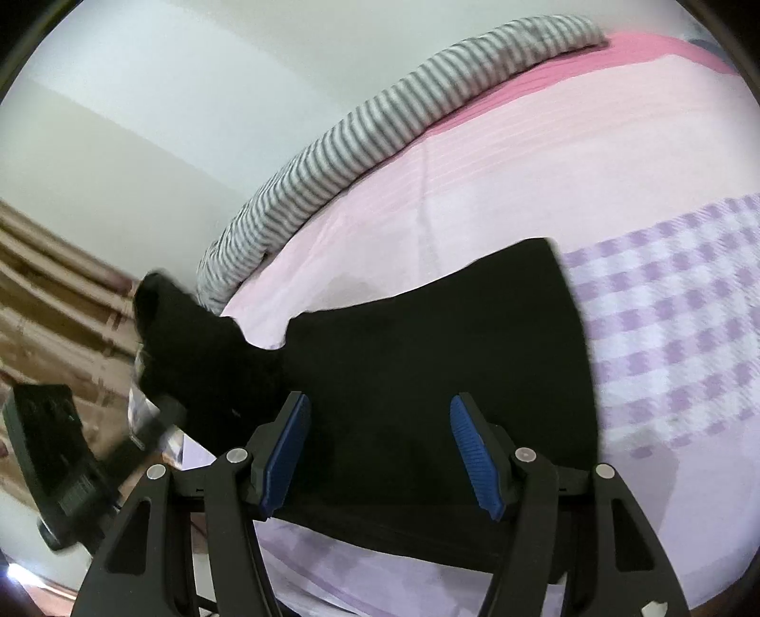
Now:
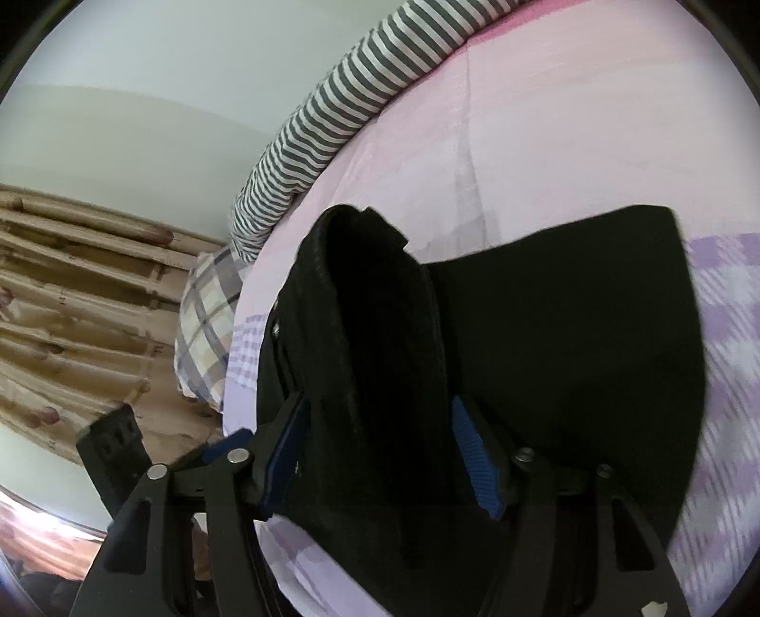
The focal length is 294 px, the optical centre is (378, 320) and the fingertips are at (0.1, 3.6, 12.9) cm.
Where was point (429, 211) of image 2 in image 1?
[397, 263]
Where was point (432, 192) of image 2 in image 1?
[399, 250]
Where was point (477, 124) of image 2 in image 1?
[433, 199]
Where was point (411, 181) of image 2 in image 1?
[381, 242]
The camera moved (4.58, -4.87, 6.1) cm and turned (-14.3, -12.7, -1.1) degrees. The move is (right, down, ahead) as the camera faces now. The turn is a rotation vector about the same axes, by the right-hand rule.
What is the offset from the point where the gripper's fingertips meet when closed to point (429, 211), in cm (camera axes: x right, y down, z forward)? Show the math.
Same point in image 1: (397, 263)
Lens distortion: small
Corrected for the turn = (397, 263) rotated by (14.3, 12.7, 1.1) degrees = (472, 178)
Shift in x = 472 - 429 = 43 px
Pixels from centre = 472 - 378 = 94 px
Depth = (focal length * move right - pixels from centre * move ahead) / shift = (294 * 4.58 - 94 * 6.1) / 43 = (1346.52 - 573.4) / 43 = 773.12 / 43 = 18.0 cm
Right of the camera ~ 3.3 cm
Down from the camera ~ -7.2 cm
From the fingertips = (right, down, depth) - fingertips = (3.3, -7.2, 18.0) - (0.1, 3.6, 12.9) = (3.2, -10.8, 5.1) cm
Would the fingertips close on that exact spot? no
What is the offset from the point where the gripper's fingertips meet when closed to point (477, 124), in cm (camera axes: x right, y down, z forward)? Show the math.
Same point in image 1: (433, 199)
Lens distortion: too large to triangulate
Depth by eye ~ 16.2 cm
Right of the camera ~ 6.9 cm
Down from the camera ~ -13.8 cm
From the fingertips = (right, down, depth) - fingertips = (6.9, -13.8, 16.2) - (0.1, 3.6, 12.9) = (6.8, -17.4, 3.3) cm
Would the fingertips close on that exact spot? no
